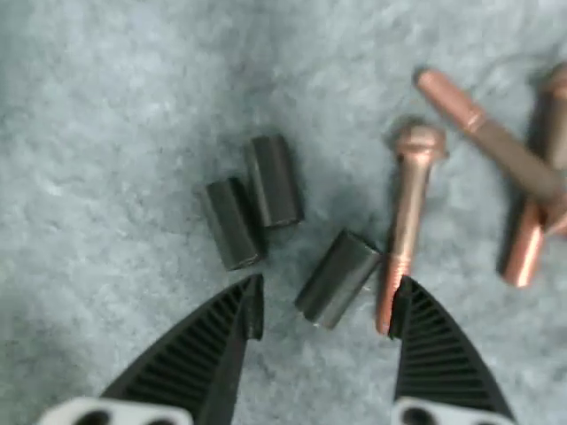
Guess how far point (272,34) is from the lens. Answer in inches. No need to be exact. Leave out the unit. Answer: 7
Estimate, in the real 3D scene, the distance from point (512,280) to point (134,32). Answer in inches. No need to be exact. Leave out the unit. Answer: 7
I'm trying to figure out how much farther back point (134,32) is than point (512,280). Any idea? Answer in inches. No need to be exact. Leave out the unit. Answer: 2
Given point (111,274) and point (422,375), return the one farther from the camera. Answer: point (111,274)
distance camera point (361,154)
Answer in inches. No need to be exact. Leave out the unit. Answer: 6
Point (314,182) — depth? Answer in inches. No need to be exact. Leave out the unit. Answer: 6
